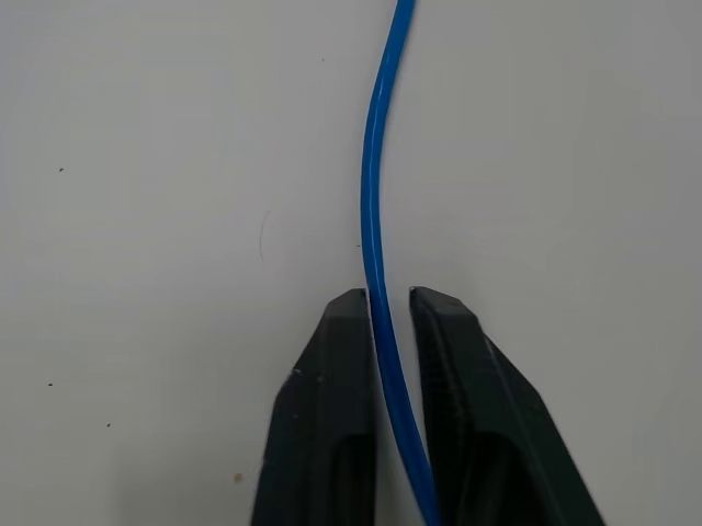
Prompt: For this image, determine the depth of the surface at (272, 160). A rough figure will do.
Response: 4 inches

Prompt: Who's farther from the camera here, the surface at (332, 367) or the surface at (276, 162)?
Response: the surface at (276, 162)

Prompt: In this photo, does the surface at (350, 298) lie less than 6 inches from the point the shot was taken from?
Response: yes

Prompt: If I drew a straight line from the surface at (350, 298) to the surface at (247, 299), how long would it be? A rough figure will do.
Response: 1 inch

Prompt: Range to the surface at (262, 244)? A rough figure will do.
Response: 4 inches

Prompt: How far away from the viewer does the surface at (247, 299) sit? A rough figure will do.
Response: 4 inches

